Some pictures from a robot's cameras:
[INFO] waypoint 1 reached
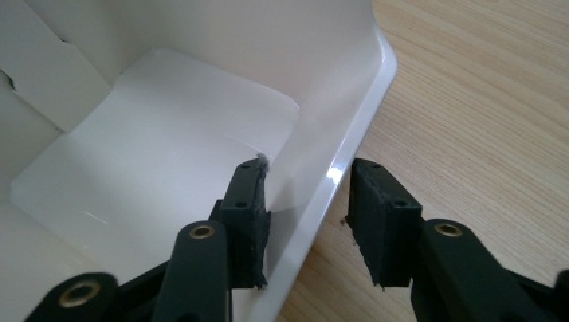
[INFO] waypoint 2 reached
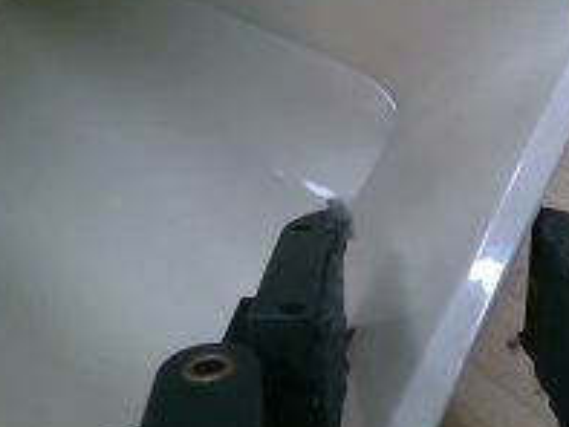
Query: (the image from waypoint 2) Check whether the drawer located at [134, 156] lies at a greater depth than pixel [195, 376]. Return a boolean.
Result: true
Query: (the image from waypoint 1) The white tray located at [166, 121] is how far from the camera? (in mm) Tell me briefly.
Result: 171 millimeters or so.
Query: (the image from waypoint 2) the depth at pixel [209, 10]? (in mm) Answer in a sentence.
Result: I'd estimate 191 millimeters.
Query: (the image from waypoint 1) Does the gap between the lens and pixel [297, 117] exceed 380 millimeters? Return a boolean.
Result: false
